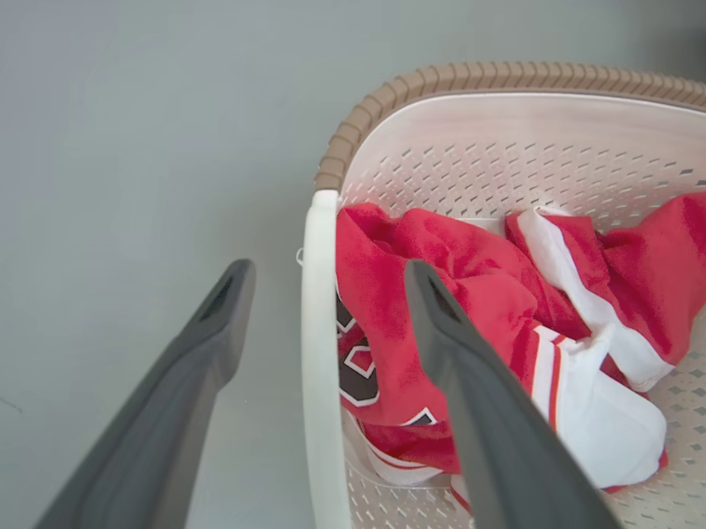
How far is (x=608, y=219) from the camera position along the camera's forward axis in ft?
0.850

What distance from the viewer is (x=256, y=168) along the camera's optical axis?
257mm

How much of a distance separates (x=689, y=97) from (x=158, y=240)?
0.305 meters

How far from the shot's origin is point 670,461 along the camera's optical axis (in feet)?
0.782

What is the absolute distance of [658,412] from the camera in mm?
229

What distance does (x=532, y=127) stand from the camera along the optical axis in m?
0.195

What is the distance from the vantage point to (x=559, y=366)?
0.200 m

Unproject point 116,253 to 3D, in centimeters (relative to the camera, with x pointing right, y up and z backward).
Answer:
(-15.8, 0.7, -24.0)

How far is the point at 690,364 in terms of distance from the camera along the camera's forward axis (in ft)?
0.818

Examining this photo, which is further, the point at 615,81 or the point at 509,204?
the point at 509,204

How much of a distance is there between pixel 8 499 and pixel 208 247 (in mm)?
189

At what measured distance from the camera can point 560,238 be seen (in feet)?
0.809

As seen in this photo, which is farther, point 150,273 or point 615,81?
point 150,273

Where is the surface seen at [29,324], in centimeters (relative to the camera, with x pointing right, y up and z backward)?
(-20.1, -3.8, -21.6)

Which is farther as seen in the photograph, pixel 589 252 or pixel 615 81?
pixel 589 252

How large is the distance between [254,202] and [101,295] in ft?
0.388

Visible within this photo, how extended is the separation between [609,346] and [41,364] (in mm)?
336

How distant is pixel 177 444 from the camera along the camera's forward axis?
6.1cm

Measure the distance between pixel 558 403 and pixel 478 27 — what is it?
11.23 inches

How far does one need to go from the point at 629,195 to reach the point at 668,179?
21 millimetres

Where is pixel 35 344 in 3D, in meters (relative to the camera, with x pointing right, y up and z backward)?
(-0.197, -0.050, -0.215)
